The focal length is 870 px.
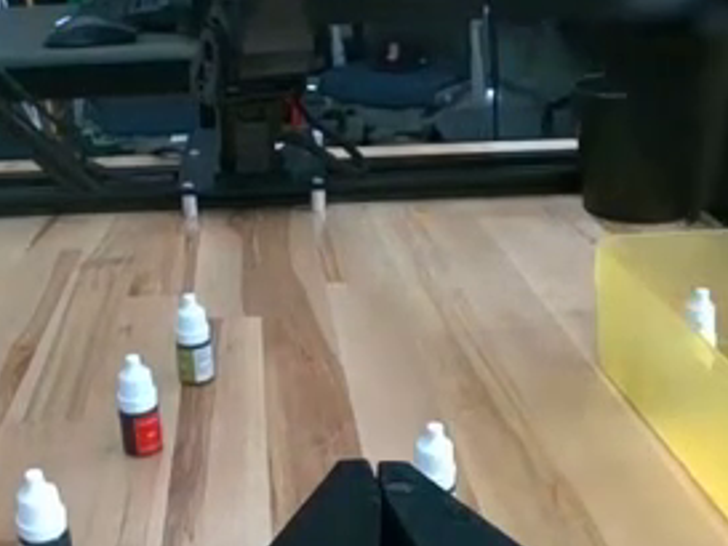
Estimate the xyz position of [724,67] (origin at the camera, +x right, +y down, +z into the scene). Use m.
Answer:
(0.122, -0.069, 0.315)

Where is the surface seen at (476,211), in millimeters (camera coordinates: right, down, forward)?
(89, -48, 720)

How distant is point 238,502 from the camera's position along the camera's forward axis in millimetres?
362

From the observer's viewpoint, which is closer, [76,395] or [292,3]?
[76,395]

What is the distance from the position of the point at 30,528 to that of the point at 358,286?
312 mm

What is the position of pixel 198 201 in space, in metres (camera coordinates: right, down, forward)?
(-0.138, -0.059, 0.718)

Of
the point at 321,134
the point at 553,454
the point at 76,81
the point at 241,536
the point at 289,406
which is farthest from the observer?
the point at 76,81

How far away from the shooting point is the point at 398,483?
0.10 m

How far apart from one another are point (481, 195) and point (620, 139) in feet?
0.40

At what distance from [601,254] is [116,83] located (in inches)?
29.73

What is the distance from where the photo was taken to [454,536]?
0.264ft

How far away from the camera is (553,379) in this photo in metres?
0.47

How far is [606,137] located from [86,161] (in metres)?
0.42

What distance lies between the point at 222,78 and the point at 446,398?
35.4 cm

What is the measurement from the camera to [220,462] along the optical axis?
389mm

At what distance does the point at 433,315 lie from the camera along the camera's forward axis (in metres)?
0.54

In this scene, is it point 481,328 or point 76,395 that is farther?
point 481,328

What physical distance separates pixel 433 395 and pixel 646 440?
104mm

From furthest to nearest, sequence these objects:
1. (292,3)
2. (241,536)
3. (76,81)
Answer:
(76,81), (292,3), (241,536)

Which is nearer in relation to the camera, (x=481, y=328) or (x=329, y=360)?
(x=329, y=360)

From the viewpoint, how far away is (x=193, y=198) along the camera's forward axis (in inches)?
27.69

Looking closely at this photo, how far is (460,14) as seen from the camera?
131.6 cm

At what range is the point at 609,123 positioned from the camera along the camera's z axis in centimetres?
70.3
